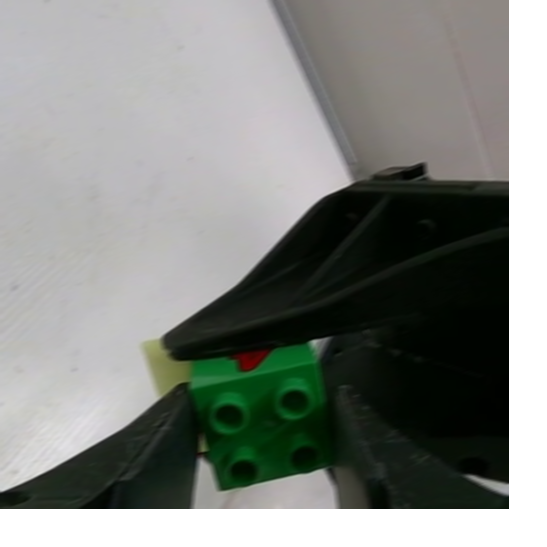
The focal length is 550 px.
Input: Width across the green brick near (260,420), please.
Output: 0.032 meters
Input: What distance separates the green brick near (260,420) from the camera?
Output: 0.135 meters or so.
